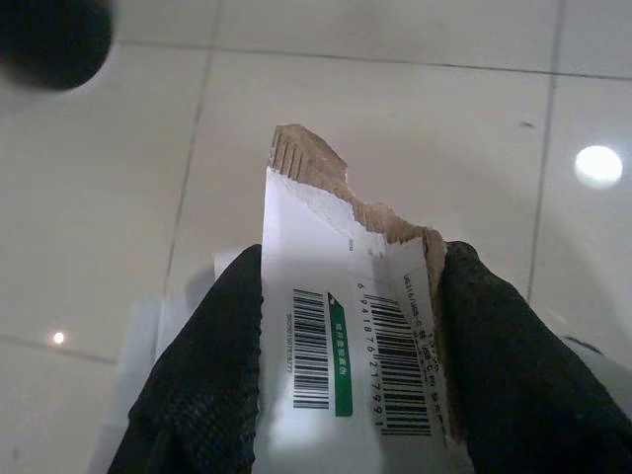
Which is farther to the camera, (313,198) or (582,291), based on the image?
(582,291)

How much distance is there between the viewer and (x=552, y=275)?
0.552 metres

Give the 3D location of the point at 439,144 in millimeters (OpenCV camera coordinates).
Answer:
(173, -138, 586)

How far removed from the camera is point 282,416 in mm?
75

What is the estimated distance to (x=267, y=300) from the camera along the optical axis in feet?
0.282

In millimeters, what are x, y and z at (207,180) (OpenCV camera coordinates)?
(-180, -94, 635)

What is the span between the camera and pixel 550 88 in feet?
1.902

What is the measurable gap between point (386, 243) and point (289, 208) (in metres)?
0.028

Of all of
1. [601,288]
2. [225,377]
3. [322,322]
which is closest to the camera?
[225,377]

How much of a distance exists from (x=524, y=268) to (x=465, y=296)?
543 mm

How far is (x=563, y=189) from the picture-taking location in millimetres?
564

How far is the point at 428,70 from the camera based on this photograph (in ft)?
1.975

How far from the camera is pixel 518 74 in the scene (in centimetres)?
58.7

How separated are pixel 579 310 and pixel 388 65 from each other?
0.441 m

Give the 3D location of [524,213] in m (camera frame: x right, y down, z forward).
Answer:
(0.287, -0.036, 0.567)

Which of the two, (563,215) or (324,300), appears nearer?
(324,300)

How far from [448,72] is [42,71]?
803 mm

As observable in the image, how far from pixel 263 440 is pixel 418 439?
0.101 ft

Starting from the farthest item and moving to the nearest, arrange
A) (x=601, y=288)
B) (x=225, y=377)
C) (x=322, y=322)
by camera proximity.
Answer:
1. (x=601, y=288)
2. (x=322, y=322)
3. (x=225, y=377)

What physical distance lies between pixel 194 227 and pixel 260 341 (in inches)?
22.88

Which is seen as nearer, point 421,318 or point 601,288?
point 421,318

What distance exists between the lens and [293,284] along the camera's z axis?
9.2 centimetres

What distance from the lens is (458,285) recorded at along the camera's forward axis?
8.5 centimetres
